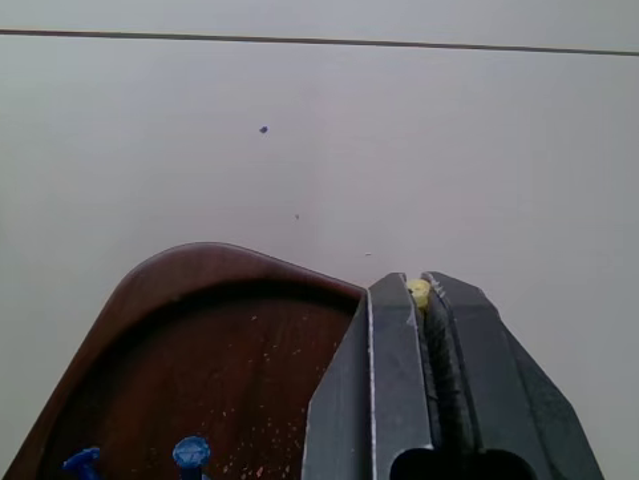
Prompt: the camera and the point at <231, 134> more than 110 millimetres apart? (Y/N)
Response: Y

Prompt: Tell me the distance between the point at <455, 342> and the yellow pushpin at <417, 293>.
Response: 20 millimetres

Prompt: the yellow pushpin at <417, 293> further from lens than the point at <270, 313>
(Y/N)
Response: N

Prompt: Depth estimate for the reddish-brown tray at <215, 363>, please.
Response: 113 millimetres

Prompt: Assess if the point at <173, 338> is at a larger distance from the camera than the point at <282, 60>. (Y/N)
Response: N

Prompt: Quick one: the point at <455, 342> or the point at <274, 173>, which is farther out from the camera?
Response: The point at <274, 173>

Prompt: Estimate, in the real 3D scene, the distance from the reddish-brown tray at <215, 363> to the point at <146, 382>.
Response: 15 millimetres

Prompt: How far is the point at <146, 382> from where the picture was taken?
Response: 110 millimetres

